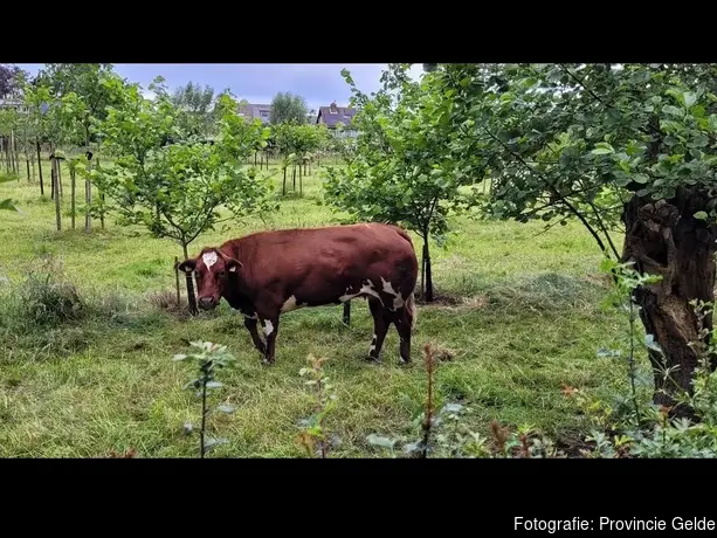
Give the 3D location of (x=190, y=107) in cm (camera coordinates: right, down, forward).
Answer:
(-545, -524, 1824)

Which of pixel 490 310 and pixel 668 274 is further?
pixel 490 310

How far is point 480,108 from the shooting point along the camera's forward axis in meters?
2.76

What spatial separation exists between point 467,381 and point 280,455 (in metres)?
1.79

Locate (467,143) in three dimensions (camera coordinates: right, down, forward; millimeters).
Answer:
(554, -643, 2945)

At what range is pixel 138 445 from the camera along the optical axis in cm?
346

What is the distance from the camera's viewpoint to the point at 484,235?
10938 mm

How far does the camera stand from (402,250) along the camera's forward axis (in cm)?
549

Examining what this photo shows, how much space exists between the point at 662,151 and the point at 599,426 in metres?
1.53

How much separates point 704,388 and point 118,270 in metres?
7.15

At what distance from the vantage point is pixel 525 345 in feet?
18.0

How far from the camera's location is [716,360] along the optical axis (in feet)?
9.79

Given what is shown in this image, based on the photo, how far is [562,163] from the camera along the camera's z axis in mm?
2612

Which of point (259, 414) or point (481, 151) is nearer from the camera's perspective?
point (481, 151)

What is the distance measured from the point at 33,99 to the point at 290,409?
30.0 feet

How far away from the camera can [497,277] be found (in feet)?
26.0

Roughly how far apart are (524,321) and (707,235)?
3.05m

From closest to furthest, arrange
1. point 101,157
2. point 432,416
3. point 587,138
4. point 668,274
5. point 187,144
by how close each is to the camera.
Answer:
1. point 432,416
2. point 587,138
3. point 668,274
4. point 187,144
5. point 101,157

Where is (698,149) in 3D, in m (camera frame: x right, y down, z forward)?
(1.31, -0.46, 2.26)

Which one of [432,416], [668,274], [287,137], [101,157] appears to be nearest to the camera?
[432,416]

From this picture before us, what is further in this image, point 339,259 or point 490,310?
point 490,310

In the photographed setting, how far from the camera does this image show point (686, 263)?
3.34 metres

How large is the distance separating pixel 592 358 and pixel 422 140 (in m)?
2.72
